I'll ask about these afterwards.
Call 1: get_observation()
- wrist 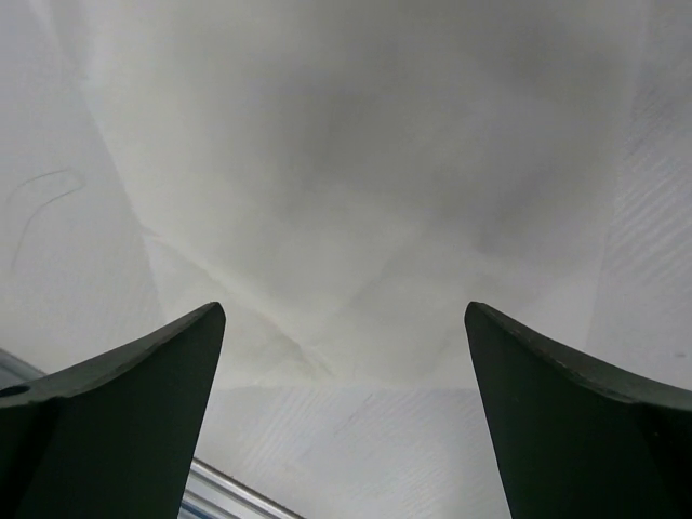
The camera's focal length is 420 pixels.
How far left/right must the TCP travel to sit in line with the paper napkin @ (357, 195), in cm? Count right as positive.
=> 0.5
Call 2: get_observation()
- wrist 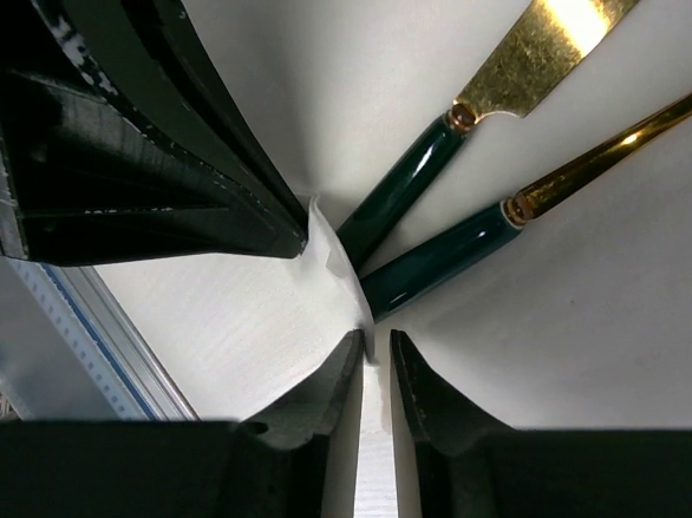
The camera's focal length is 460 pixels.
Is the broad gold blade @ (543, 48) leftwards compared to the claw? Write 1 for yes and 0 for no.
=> 0
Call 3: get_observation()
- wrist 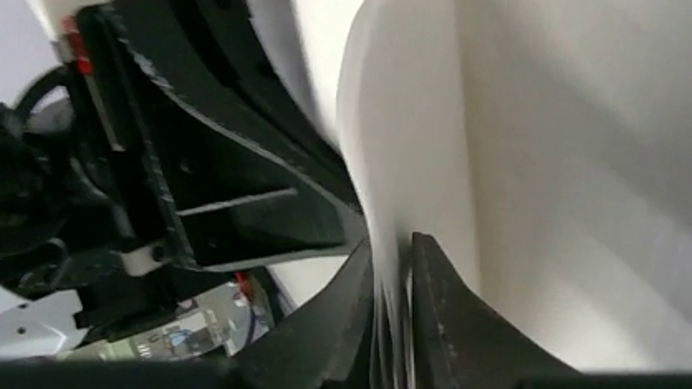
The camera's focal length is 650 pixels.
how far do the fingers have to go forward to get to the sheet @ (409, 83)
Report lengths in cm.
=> 2.6
